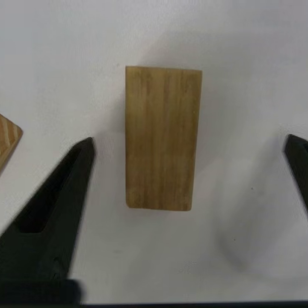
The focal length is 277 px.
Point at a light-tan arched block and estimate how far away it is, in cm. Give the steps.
Position in the image: (162, 137)
Endpoints: (155, 209), (164, 67)
Apparent size = √((164 − 155)² + (209 − 67)²) = 142 px
True size ≈ 6.0 cm
Depth = focal length × true size / apparent size = 277 × 6.0 / 142 = 11.7 cm
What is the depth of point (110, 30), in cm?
12.6
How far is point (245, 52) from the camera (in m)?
0.13
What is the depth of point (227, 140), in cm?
14.3
